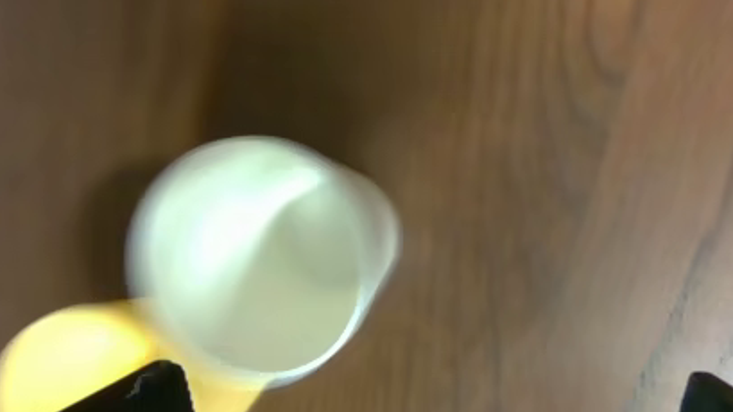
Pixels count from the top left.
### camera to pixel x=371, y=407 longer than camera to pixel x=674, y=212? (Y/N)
Y

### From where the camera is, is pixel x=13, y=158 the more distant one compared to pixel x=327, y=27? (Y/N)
Y

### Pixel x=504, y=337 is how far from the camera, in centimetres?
roughly 24.4 cm

